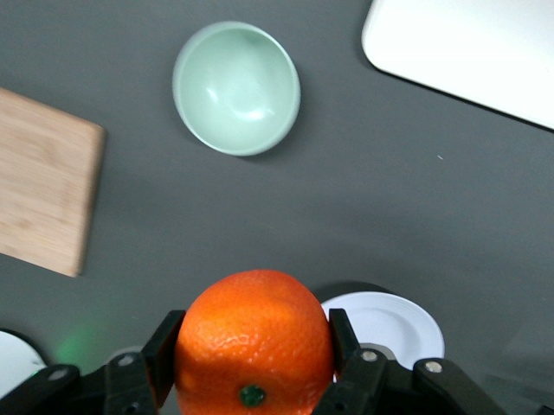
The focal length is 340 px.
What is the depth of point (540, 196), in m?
0.431
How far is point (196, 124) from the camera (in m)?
0.384
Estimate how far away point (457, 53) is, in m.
0.373
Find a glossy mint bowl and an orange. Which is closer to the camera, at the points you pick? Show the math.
Glossy mint bowl: at (235, 78), depth ~ 40.3 cm
Orange: at (254, 347), depth ~ 12.1 cm
Depths: 12.1 < 40.3
Closer to the camera: orange
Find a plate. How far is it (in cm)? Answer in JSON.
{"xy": [387, 320], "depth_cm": 48.7}
